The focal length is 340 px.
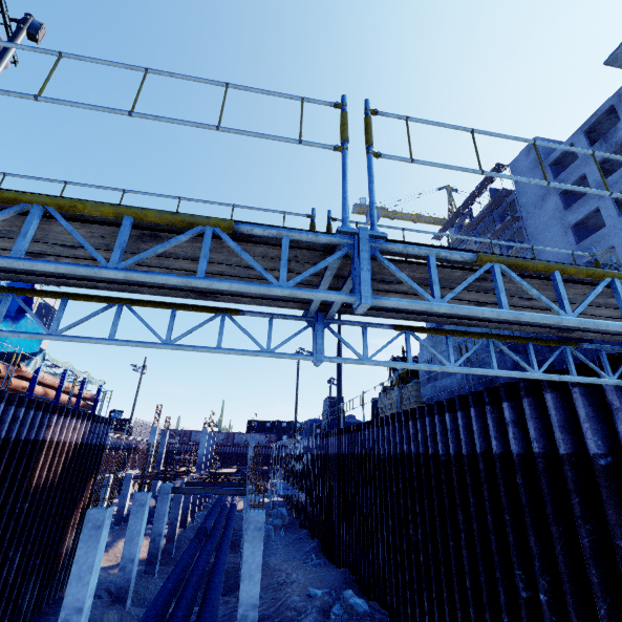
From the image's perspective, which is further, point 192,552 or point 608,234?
point 608,234

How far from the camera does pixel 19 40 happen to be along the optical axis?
1037 centimetres

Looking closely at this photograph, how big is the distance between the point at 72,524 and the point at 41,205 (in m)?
18.3

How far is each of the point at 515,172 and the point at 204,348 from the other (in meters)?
48.2

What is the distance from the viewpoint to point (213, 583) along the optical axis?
1307cm

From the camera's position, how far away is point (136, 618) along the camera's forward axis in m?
14.0

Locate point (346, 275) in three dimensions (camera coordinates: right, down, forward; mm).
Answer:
(301, -306, 2843)

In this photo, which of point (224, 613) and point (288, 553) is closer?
point (224, 613)

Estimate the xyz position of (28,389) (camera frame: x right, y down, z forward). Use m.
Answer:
(-10.03, 2.78, 11.86)

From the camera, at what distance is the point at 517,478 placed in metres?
5.90

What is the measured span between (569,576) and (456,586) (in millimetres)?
3191

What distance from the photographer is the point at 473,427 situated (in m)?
7.16

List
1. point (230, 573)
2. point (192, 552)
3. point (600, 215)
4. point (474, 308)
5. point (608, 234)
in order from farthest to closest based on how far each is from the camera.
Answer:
point (600, 215) > point (608, 234) > point (230, 573) > point (192, 552) > point (474, 308)

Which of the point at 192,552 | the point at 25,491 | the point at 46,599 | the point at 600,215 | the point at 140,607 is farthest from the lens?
the point at 600,215

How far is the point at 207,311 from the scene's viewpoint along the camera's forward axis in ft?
11.2

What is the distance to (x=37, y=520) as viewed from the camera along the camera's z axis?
11880 millimetres

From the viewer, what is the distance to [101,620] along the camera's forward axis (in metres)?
12.4

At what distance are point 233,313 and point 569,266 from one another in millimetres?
2890

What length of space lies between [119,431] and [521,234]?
2424 inches

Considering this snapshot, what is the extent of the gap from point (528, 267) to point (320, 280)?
1572 mm

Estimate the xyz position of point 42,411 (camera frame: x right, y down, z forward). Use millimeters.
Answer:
(-9412, 3512, 11707)

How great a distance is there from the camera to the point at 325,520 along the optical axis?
18.7 meters

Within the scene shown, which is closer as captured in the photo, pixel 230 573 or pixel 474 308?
pixel 474 308
